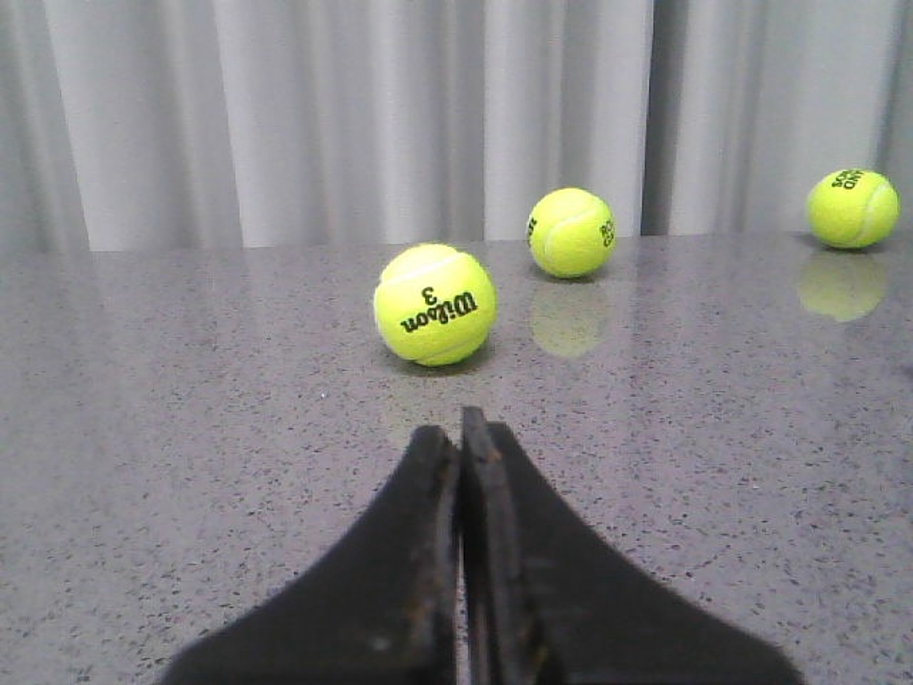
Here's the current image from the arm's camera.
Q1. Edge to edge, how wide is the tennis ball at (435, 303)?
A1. Approximately 2.6 inches.

